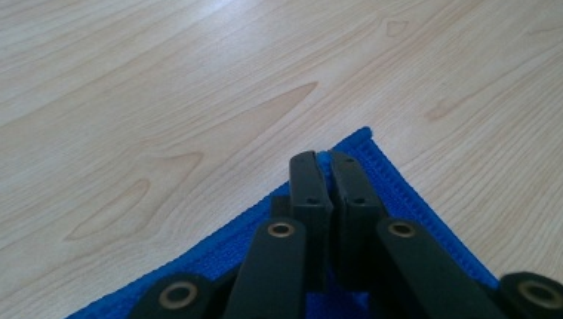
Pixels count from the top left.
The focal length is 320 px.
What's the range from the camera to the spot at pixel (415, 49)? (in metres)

0.195 m.

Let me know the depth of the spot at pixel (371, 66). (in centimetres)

18.4 cm or so.

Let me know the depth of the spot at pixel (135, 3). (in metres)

0.187 m from the camera.

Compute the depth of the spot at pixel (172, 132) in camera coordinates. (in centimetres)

Its depth is about 15.1 cm.

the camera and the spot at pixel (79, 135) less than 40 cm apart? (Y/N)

Y.

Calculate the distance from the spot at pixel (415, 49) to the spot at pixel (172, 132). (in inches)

It's about 5.9 in.

